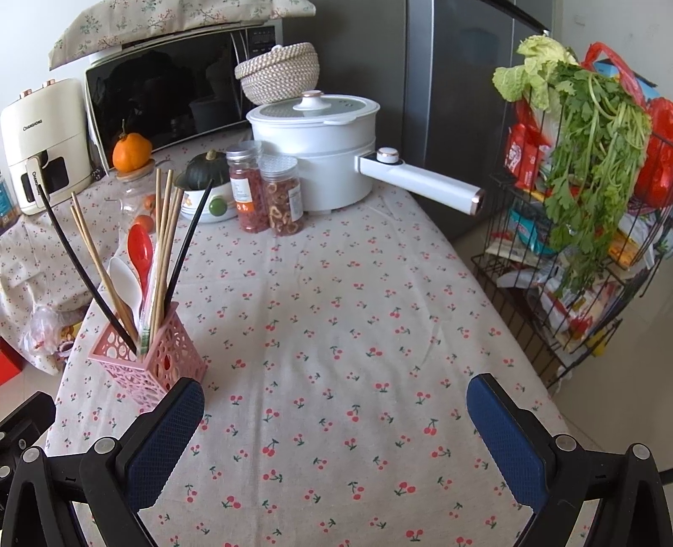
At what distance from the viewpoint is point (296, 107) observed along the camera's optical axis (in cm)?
49.9

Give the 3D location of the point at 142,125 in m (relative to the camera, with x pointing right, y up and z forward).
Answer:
(-0.432, 0.348, 0.526)

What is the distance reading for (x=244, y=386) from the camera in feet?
1.031

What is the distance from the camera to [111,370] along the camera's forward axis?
9.13 inches

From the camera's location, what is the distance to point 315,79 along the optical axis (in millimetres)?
538

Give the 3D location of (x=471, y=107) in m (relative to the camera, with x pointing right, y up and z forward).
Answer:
(0.348, 0.463, 0.679)

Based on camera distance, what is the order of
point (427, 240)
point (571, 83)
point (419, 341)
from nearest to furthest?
1. point (571, 83)
2. point (419, 341)
3. point (427, 240)

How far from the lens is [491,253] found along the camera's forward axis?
55.5 cm

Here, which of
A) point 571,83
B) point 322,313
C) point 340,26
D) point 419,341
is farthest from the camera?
point 340,26

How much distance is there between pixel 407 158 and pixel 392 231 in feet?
0.983

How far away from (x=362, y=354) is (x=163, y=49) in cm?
70.7

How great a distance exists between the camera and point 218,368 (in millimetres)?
330

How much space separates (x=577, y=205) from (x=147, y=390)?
48.8 cm

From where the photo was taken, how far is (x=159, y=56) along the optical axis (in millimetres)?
453

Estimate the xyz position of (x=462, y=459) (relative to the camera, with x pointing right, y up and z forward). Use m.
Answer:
(0.112, -0.161, 0.239)

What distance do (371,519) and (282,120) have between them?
1.692 feet

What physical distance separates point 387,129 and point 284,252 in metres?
0.455

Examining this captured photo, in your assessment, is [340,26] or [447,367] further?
[340,26]

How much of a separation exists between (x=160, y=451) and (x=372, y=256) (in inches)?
16.95

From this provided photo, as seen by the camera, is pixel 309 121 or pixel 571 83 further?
pixel 309 121

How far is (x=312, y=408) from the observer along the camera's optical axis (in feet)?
0.969

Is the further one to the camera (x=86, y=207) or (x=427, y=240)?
(x=86, y=207)

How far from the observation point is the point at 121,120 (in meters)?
0.484
